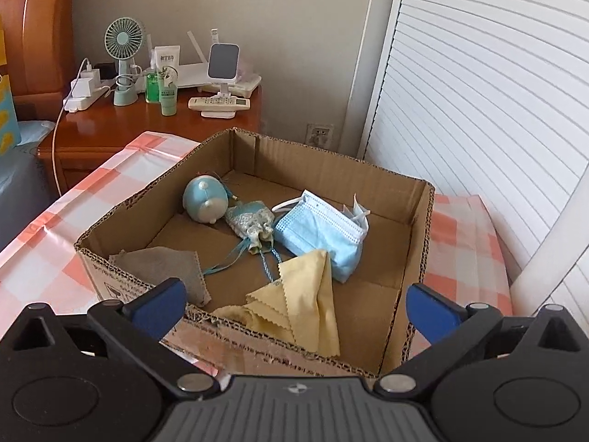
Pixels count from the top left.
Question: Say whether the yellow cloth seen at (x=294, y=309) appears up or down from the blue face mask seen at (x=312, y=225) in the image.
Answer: down

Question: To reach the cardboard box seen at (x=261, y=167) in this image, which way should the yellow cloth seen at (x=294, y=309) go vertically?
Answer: up

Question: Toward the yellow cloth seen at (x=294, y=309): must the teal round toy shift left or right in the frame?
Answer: right

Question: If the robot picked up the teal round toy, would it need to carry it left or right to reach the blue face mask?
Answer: right

